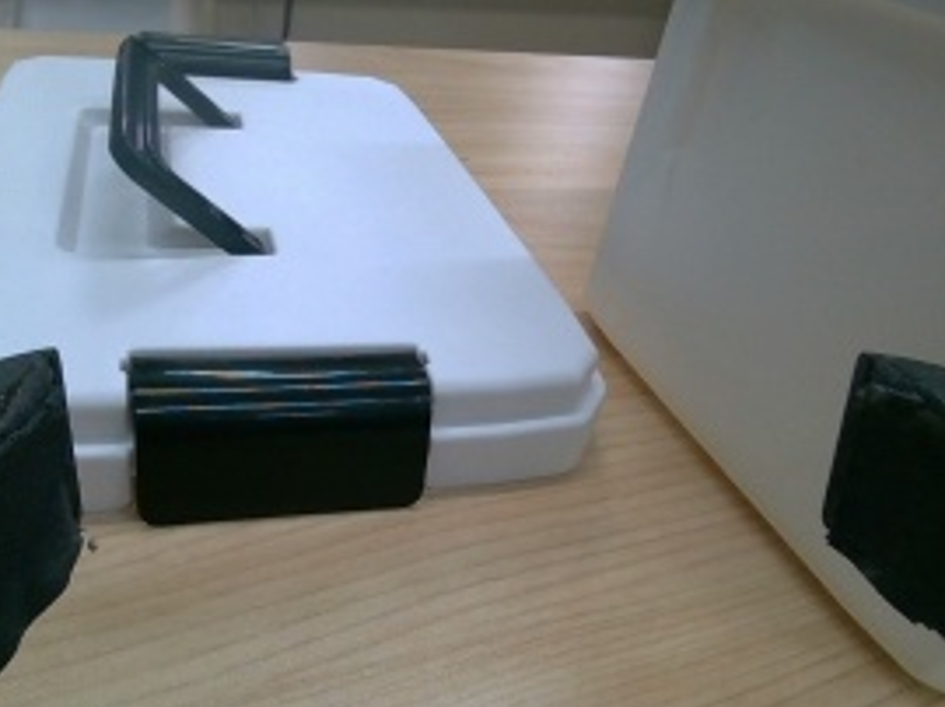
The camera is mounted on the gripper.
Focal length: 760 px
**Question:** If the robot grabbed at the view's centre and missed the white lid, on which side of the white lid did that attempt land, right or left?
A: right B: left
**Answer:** A

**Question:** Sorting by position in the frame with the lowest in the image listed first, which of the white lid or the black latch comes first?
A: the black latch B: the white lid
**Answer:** A

